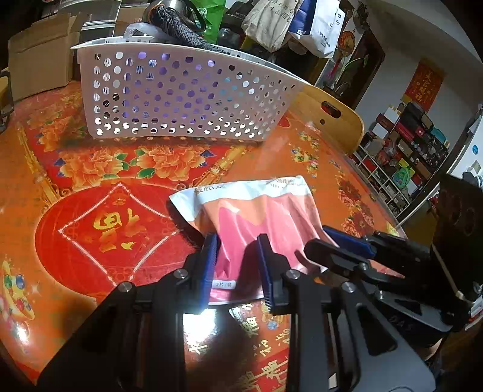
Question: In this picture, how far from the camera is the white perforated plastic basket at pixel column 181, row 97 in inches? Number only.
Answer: 6.8

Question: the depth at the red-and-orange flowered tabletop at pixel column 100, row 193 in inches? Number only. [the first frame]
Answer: 5.5

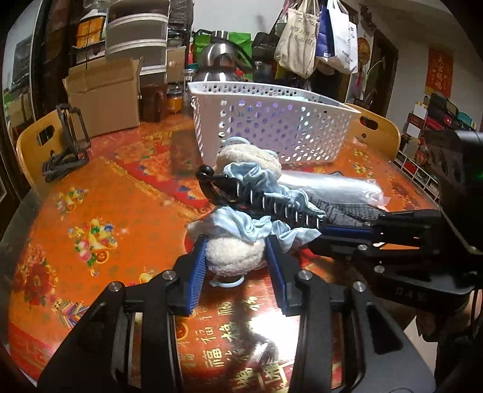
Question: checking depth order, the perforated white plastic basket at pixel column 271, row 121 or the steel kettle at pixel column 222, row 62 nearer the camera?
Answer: perforated white plastic basket

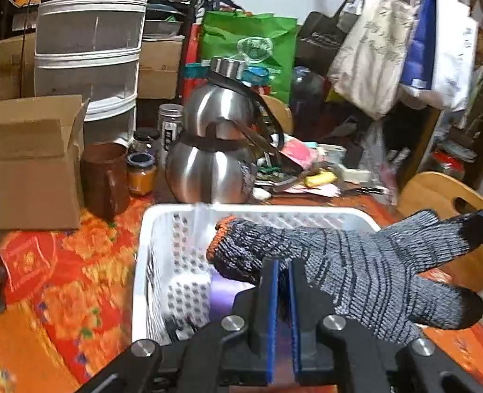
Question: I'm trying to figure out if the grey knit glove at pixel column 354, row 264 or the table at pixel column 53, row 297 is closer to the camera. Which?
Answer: grey knit glove

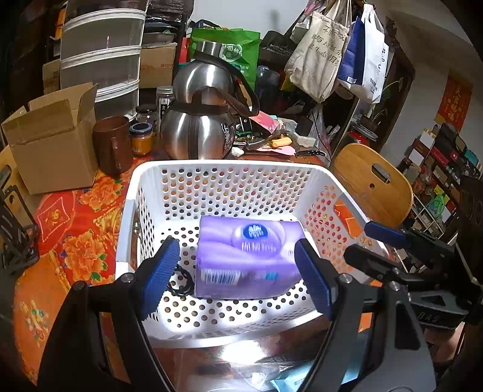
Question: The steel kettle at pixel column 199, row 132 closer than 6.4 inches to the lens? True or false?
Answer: False

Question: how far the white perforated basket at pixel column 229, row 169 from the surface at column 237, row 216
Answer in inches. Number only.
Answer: 3.9

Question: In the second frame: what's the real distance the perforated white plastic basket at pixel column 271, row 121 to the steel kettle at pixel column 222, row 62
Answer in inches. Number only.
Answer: 13.4

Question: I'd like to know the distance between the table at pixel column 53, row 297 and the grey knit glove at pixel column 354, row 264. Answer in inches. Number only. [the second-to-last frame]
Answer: 15.3

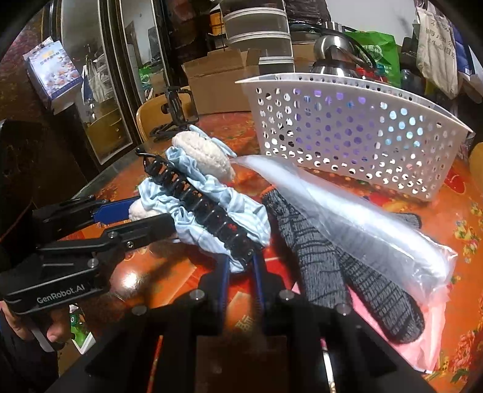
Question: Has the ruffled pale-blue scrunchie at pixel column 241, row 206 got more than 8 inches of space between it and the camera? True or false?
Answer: False

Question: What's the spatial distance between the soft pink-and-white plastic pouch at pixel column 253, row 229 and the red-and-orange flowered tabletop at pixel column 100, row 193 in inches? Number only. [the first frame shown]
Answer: 5.7

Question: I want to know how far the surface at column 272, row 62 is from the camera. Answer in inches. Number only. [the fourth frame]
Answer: 35.0

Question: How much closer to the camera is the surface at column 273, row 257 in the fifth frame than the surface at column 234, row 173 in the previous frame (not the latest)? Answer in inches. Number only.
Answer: 4.4

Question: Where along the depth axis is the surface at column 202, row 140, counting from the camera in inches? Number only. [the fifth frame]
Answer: 5.2

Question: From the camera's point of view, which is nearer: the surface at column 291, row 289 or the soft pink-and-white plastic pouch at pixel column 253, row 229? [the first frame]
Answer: surface at column 291, row 289

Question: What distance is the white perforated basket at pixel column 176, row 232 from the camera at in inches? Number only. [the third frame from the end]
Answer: 14.0

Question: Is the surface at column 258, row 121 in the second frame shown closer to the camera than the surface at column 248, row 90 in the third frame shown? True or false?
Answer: True

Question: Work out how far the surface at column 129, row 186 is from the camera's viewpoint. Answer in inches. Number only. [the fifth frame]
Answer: 11.7

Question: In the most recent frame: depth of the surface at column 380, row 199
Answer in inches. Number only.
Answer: 7.2

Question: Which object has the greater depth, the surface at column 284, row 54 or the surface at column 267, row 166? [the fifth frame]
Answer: surface at column 284, row 54

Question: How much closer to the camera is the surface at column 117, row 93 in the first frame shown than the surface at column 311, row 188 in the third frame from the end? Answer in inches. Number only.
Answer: 19.7

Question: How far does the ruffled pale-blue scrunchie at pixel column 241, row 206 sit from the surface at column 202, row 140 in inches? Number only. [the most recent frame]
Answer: 2.2

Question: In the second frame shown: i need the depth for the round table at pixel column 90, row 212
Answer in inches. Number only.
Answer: 7.6

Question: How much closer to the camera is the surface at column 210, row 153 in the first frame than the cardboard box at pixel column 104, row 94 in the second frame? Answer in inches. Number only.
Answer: 4.1

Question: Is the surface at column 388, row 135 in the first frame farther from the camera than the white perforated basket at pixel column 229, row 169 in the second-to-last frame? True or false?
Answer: True

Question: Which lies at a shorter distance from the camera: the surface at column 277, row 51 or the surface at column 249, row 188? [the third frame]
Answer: surface at column 249, row 188

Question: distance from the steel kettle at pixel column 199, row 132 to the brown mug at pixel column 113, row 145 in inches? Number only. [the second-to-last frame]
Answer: 6.7

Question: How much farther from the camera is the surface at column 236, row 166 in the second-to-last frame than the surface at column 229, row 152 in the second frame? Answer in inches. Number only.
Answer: 5.2

